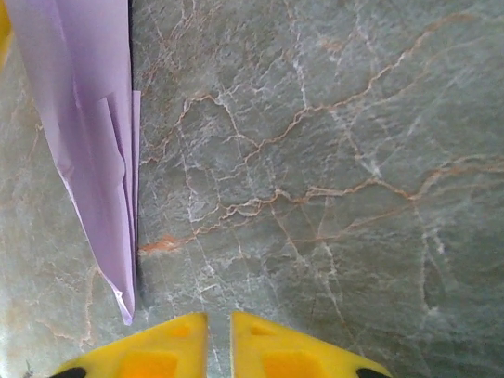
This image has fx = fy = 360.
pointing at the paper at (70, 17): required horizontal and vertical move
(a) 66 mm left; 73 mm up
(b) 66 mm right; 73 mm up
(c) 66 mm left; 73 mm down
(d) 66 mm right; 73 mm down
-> (a)
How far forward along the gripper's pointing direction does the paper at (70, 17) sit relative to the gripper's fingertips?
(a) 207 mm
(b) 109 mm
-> (b)
